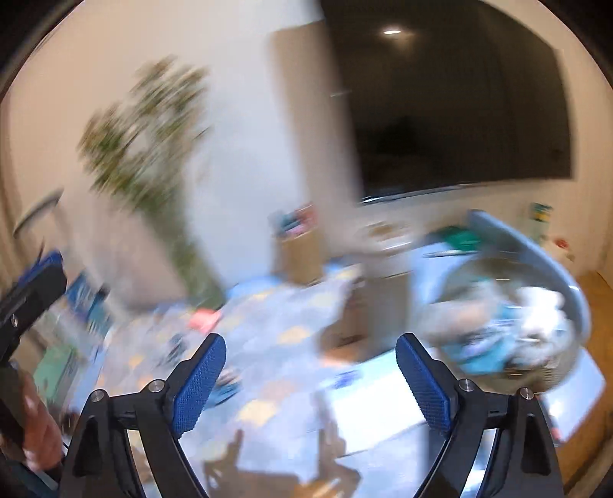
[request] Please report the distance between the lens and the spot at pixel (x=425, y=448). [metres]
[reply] 0.196
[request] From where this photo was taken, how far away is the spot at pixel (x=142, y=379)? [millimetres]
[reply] 368
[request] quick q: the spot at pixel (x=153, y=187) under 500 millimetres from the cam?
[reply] yes
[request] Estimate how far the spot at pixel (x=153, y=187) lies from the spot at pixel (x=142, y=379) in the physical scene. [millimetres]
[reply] 394
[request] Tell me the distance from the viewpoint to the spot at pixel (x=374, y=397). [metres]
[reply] 0.229
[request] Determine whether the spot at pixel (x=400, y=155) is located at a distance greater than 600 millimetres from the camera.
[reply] no
